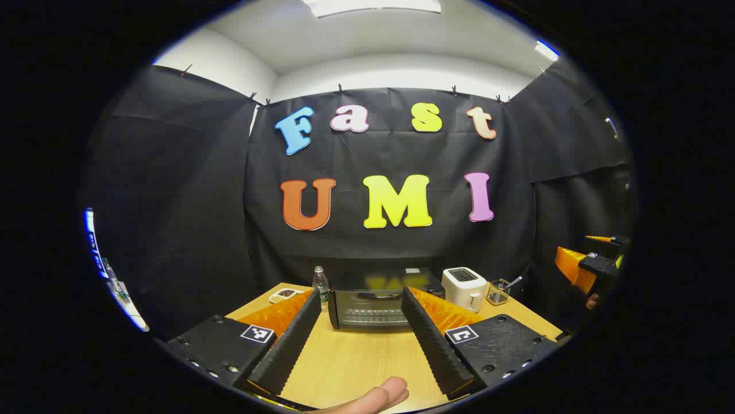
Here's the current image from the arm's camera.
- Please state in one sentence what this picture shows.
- The picture shows a fisheye view of a gripper with two open jaws facing a wooden table with several objects on it, in front of a black curtain decorated with colourful letters.
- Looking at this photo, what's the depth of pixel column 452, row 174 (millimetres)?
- 827 millimetres
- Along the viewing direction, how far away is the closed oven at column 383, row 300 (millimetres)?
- 423 millimetres
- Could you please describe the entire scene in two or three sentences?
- A wide-angle camera looks past two black and orange gripper jaws toward a light wooden table holding a dark oven-like appliance, a clear bottle and a white appliance resembling a toaster. Black curtains surround the area, with large coloured letters mounted on the one behind the table, and part of a person's hand is visible at the bottom. Another orange and black device appears at the right side.
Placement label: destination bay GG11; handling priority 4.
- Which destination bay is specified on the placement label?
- Bay GG11.
